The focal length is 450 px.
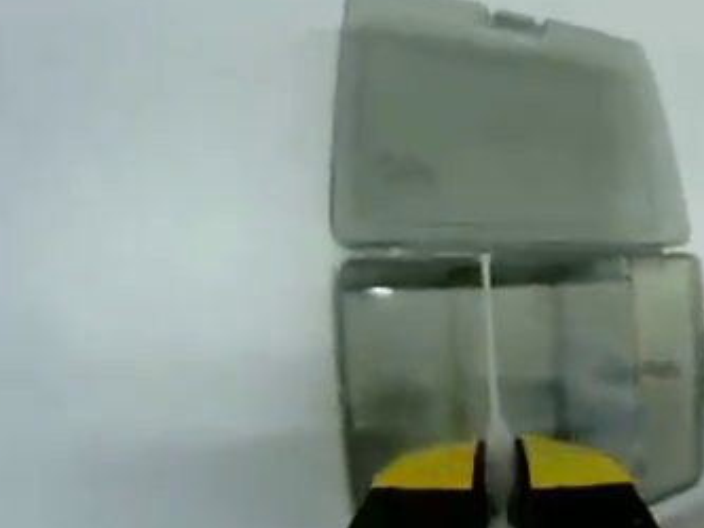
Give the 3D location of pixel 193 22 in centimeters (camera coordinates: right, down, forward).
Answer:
(-9.0, -11.8, 19.8)

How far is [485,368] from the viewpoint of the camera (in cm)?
19.2

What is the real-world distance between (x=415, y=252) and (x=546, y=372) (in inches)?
3.71

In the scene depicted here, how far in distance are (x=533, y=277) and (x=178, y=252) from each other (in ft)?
0.53

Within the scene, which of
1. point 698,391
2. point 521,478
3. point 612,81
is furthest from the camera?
point 612,81

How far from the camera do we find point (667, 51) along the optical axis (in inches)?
8.86

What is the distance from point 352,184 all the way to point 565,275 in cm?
11.4

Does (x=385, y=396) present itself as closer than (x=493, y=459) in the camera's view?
No

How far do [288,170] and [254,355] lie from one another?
0.262ft

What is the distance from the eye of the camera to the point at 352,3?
0.17 meters

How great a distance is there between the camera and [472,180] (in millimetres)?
181

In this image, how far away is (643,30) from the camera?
22.4 cm

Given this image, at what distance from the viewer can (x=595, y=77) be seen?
20.0 centimetres

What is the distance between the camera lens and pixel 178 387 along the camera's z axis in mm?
181

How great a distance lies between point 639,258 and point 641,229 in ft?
0.07

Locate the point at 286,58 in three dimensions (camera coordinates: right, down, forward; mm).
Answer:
(-37, -96, 200)

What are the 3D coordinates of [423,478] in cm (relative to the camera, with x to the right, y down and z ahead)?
(1.3, 4.7, 8.9)

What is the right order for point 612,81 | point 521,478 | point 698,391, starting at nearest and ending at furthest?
point 521,478, point 698,391, point 612,81

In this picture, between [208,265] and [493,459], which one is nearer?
[493,459]

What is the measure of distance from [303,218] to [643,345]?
0.597 feet

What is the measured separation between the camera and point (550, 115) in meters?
0.20

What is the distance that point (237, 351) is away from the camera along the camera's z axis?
0.608ft

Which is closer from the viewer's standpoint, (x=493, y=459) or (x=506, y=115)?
(x=493, y=459)
